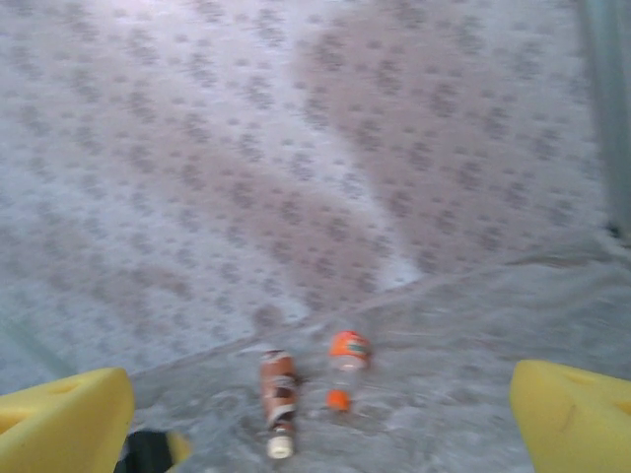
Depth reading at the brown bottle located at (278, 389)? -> The brown bottle located at (278, 389) has a depth from the camera of 23.7 inches.
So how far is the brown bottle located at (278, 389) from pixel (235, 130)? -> Going straight from the brown bottle located at (278, 389) to pixel (235, 130) covers 16.1 inches.
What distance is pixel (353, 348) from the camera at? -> The camera's distance to pixel (353, 348) comes out to 23.6 inches.
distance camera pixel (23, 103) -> The camera sees pixel (23, 103) at a depth of 23.5 inches.
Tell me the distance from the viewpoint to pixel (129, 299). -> Along the camera's viewing axis, pixel (129, 299) is 31.7 inches out.
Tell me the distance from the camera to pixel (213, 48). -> In this image, the depth of pixel (213, 48) is roughly 21.0 inches.
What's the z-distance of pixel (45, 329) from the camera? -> Measured from the camera, pixel (45, 329) is 34.7 inches away.
